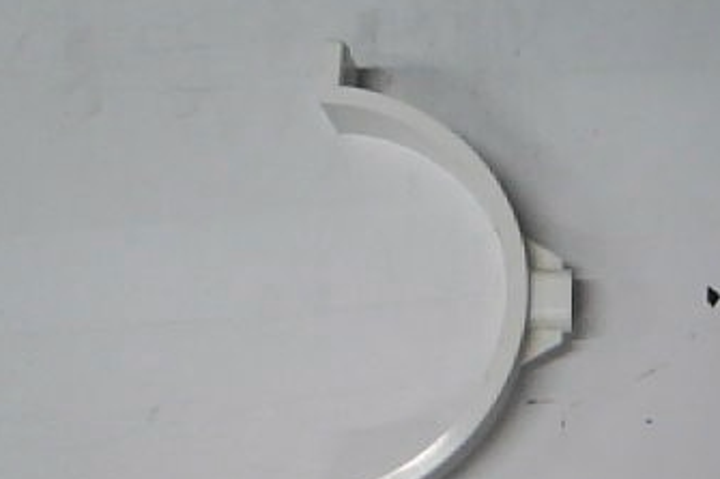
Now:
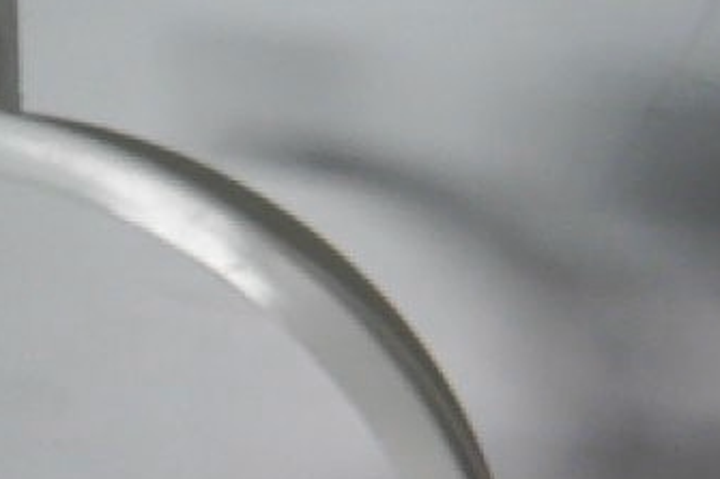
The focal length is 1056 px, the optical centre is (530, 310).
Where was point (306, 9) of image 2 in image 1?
out of view
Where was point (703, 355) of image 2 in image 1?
[13, 200]
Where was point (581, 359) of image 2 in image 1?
out of view
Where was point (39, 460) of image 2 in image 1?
out of view
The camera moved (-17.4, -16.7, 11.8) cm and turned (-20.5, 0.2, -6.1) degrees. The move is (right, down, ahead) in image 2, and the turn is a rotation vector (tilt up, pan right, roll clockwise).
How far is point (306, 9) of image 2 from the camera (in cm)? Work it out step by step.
Match in image 1: out of view, so can't triangulate
Depth by eye: about 16.7 cm
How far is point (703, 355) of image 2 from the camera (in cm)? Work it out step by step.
Match in image 1: (13, 200)
Lens distortion: small
Corrected for the turn = (13, 200) rotated by (20.5, -0.2, 6.1) degrees = (-17, -280)
Parallax in x = -17 - 703 = -720 px
Pixels from centre = -17 - 530 = -547 px
Depth = (focal length * move right - pixels from centre * move ahead) / parallax = (1056 * (-17.4) - (-547) * 11.8) / (-720) = (-18374.4 - (-6454.6)) / (-720) = -11919.8 / (-720) = 16.6 cm
